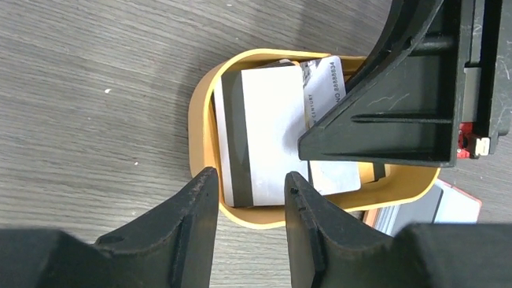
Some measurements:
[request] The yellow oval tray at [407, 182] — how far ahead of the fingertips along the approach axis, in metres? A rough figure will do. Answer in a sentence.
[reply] The yellow oval tray at [407, 182] lies ahead of the gripper tips, along the gripper axis, by 0.06 m.
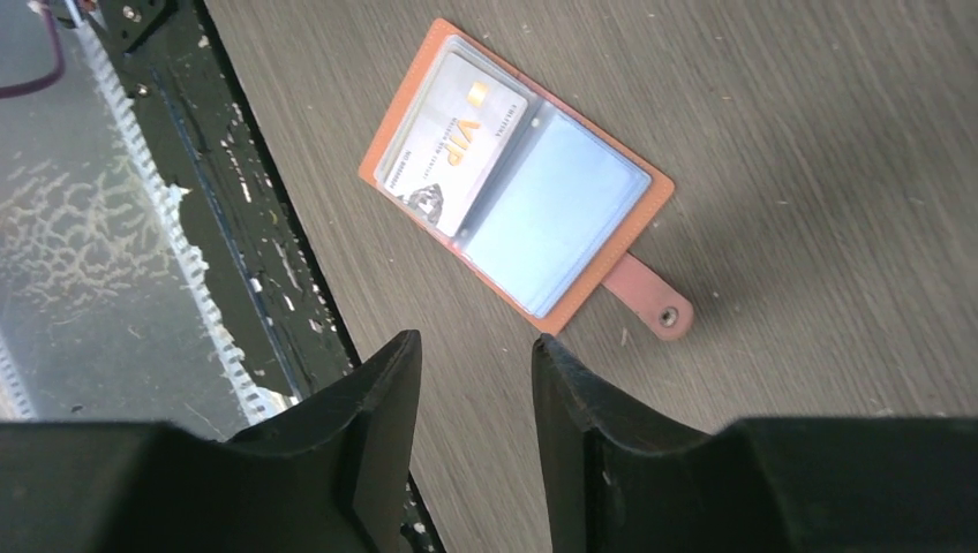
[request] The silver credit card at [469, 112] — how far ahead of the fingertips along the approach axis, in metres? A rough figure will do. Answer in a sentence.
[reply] The silver credit card at [469, 112] lies ahead of the gripper tips, along the gripper axis, by 0.16 m.
